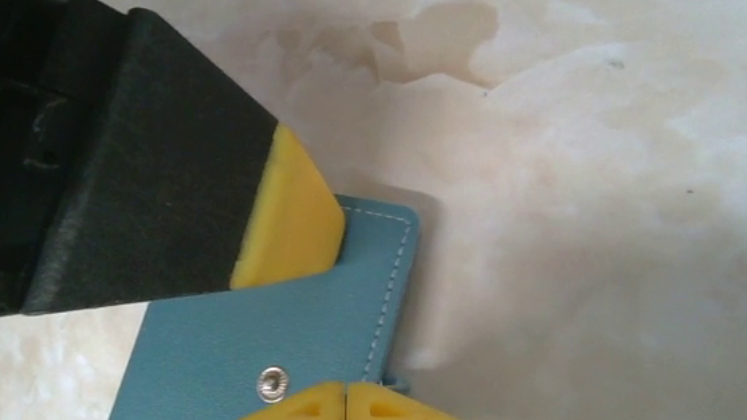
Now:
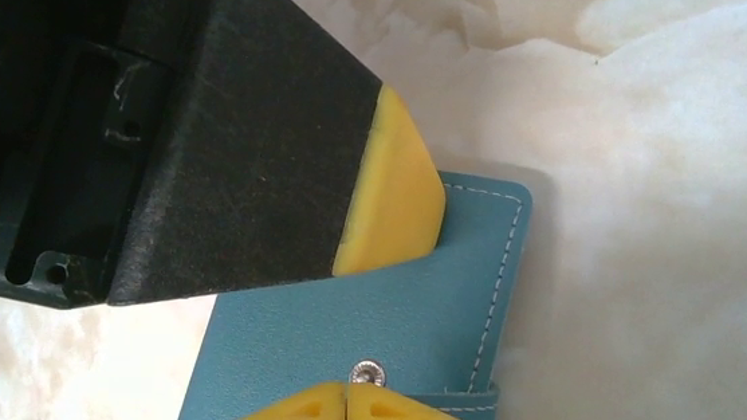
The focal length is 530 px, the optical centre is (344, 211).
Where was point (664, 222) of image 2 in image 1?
[541, 231]
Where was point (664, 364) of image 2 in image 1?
[543, 356]
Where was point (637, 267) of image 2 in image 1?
[521, 272]
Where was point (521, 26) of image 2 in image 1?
[423, 62]
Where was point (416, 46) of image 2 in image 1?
[334, 80]
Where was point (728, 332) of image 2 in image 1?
[593, 324]
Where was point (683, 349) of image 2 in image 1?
[558, 342]
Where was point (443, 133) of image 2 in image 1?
[358, 157]
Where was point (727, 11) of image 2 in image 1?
[586, 51]
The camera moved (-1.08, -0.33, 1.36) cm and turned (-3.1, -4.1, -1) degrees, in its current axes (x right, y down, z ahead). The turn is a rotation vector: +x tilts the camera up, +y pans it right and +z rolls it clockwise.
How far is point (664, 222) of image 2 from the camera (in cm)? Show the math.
Same point in image 1: (541, 231)
Lens distortion: small
With the camera's turn undone = (541, 231) rotated by (3.1, 4.1, 1) degrees = (585, 206)
Shift in x = 585 - 664 = -79 px
Pixels from centre = 585 - 344 = 241 px
Depth = (focal length · move right - pixels from centre · move ahead) / shift = (530 · (-1.08) - 241 · 1.36) / (-79) = (-572.4 - 327.76) / (-79) = -900.16 / (-79) = 11.4 cm
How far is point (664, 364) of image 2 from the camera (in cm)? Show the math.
Same point in image 1: (543, 356)
Lens distortion: small
With the camera's turn undone = (543, 356) rotated by (3.1, 4.1, 1) degrees = (582, 333)
Shift in x = 582 - 664 = -82 px
Pixels from centre = 582 - 344 = 238 px
Depth = (focal length · move right - pixels from centre · move ahead) / shift = (530 · (-1.08) - 238 · 1.36) / (-82) = (-572.4 - 323.68) / (-82) = -896.08 / (-82) = 10.9 cm
